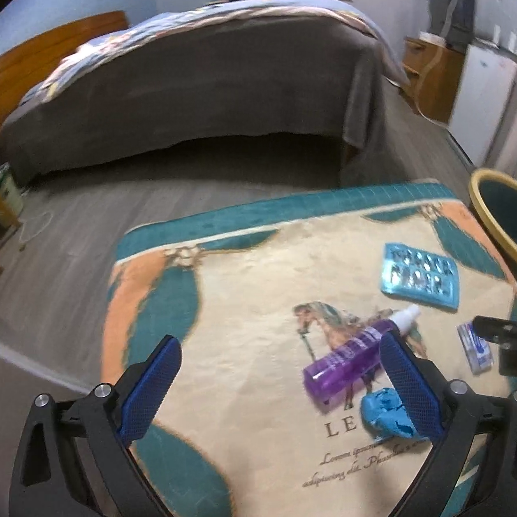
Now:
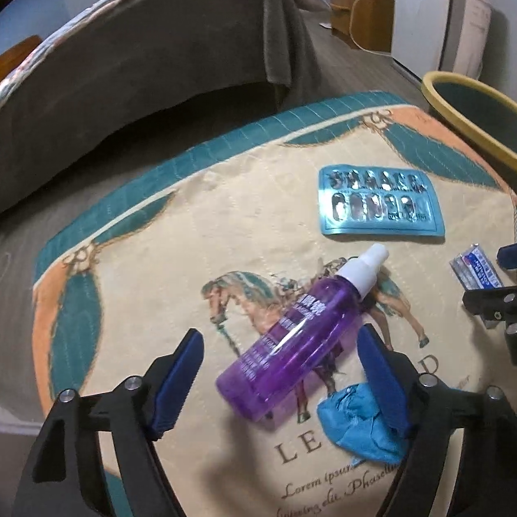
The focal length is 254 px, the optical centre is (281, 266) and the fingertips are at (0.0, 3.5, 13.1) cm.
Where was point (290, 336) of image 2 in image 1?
[360, 350]
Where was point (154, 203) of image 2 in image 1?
[259, 233]
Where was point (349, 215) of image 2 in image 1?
[400, 282]
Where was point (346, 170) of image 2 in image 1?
[403, 248]
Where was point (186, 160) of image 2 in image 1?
[289, 206]
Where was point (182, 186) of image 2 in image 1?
[284, 227]
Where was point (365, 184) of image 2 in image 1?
[413, 262]
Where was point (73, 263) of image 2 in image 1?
[174, 257]
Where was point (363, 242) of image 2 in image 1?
[405, 302]
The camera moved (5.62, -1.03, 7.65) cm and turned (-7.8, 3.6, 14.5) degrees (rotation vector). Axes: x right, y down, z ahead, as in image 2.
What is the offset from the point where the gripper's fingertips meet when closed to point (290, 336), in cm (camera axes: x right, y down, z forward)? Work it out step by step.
In image 1: (360, 350)
Lens distortion: too large to triangulate
Depth: about 12.0 cm
Right of the camera = (x - centre x) * depth / focal length = (290 - 281) * 12.0 / 254 = 0.4 cm
Down from the camera = (y - centre y) * depth / focal length = (336 - 266) * 12.0 / 254 = 3.3 cm
Offset = (right, down, depth) - fingertips = (0.4, 3.3, 12.0) - (0.0, 3.5, 13.1) = (0.4, -0.2, -1.1) cm
Between the fingers? yes
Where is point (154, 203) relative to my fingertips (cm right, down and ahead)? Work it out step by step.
In image 1: (259, 233)
Lens distortion: too large to triangulate
Depth: about 19.8 cm
Right of the camera: about -11.2 cm
Down from the camera: about -5.5 cm
Offset = (right, down, depth) - fingertips = (-11.2, -5.5, 19.8) - (0.0, 3.5, 13.1) = (-11.2, -9.0, 6.7) cm
Between the fingers? no
